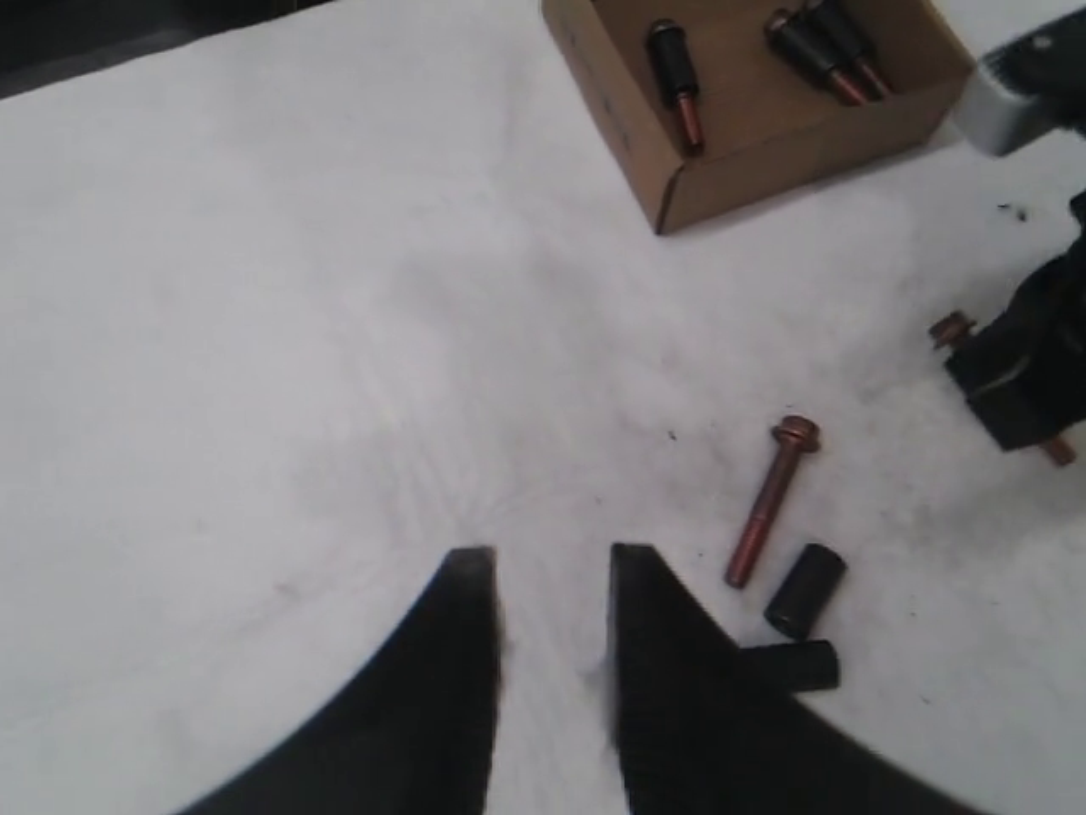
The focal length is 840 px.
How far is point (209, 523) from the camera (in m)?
0.329
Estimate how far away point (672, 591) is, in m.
0.099
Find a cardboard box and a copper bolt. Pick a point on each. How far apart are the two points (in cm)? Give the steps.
Cardboard box: at (789, 153), depth: about 36.1 cm
Copper bolt: at (798, 433), depth: about 33.9 cm
Difference in the image plane: about 11.9 cm
Depth difference = 36.1 - 33.9 = 2.2 cm
Total distance = sqrt(difference in the image plane^2 + depth difference^2) = sqrt(11.9^2 + 2.2^2) = 12.1 cm
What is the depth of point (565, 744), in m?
0.302
